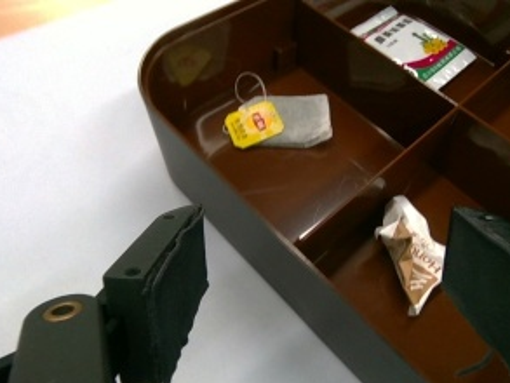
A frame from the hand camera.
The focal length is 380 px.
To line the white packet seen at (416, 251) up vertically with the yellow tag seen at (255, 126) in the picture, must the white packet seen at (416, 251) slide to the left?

yes

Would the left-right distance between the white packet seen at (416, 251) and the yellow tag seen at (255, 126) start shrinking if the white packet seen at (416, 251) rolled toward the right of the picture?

no

